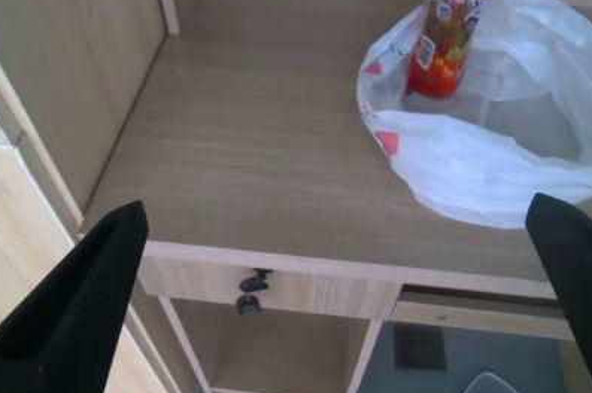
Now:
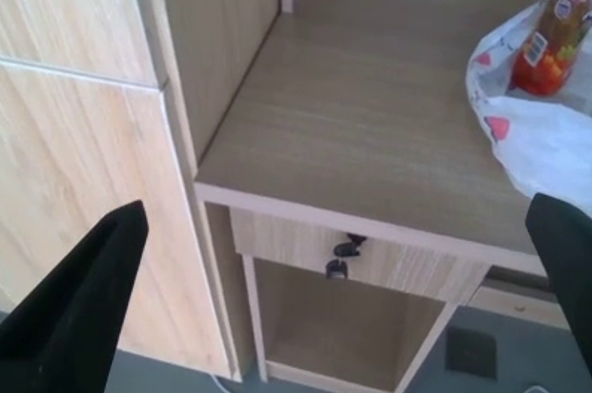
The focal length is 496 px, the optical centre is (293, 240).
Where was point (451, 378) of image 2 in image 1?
[402, 377]
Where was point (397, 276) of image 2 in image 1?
[313, 301]
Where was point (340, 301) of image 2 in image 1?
[276, 320]
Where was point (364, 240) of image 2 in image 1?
[270, 273]
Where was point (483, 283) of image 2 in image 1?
[401, 299]
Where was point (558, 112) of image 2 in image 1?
[444, 122]
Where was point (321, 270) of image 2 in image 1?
[234, 303]
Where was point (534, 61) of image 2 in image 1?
[426, 64]
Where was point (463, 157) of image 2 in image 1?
[363, 172]
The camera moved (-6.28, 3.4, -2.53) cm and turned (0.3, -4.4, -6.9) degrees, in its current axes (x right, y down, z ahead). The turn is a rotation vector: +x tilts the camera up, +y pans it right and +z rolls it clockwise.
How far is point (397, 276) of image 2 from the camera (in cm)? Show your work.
Same point in image 1: (313, 301)
Lens distortion: small
Without the rotation = (313, 301) rotated by (-0.3, 4.4, 6.9) degrees = (344, 308)
Parallax in x = 344 - 397 = -53 px
Pixels from centre = 344 - 293 = 51 px
Depth = (focal length × move right - pixels from centre × move ahead) / parallax = (496 × (-6.28) - 51 × (-2.53)) / (-53) = (-3114.88 - (-129.03)) / (-53) = -2985.85 / (-53) = 56.3 cm
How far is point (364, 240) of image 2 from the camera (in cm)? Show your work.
Same point in image 1: (270, 273)
Lens distortion: small
Without the rotation = (270, 273) rotated by (-0.3, 4.4, 6.9) degrees = (304, 275)
Parallax in x = 304 - 364 = -60 px
Pixels from centre = 304 - 293 = 11 px
Depth = (focal length × move right - pixels from centre × move ahead) / parallax = (496 × (-6.28) - 11 × (-2.53)) / (-60) = (-3114.88 - (-27.83)) / (-60) = -3087.05 / (-60) = 51.5 cm
